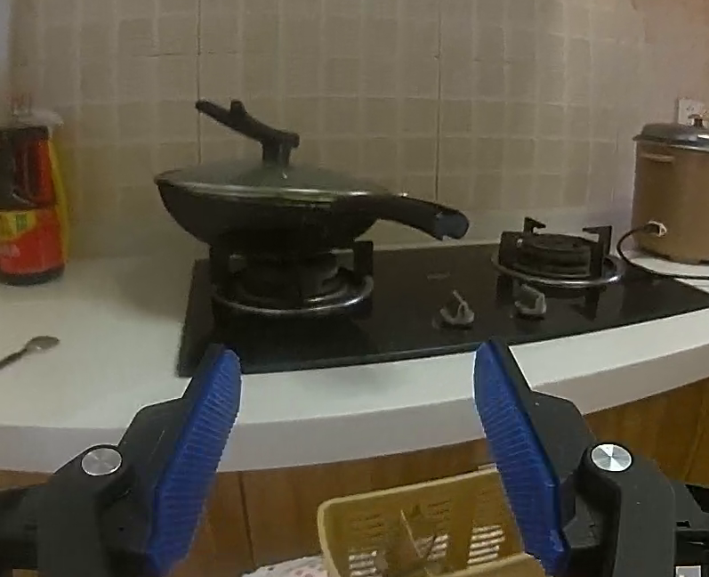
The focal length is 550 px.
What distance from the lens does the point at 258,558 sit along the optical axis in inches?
19.85

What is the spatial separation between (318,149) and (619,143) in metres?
0.691

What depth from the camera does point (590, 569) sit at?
2.88 inches

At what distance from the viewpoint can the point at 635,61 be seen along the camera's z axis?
106.6 centimetres

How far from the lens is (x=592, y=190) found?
3.708 feet

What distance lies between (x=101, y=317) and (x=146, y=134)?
15.60 inches

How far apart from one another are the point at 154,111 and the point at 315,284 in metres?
0.457

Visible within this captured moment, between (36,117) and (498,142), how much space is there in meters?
0.857

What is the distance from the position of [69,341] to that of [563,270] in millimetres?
685

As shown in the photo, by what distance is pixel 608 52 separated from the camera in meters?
1.043

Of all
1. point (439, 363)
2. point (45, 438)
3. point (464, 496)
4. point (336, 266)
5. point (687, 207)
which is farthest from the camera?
point (687, 207)

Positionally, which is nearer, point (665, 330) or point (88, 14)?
point (665, 330)

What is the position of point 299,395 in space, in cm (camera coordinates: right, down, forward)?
(-4.9, 9.7, 48.4)

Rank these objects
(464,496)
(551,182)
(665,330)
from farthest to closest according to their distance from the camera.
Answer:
(551,182) → (665,330) → (464,496)

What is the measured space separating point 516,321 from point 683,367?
214 millimetres

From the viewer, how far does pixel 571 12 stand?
99.6cm

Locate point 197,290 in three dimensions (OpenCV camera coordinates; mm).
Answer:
(-216, 6, 738)

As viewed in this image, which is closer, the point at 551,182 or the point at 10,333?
the point at 10,333

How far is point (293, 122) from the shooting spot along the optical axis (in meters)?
0.942

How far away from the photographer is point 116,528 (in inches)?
3.00

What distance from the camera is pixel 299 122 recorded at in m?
0.945

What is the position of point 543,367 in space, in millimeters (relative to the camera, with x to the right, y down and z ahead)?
(190, 83, 530)

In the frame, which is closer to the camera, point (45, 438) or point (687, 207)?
point (45, 438)
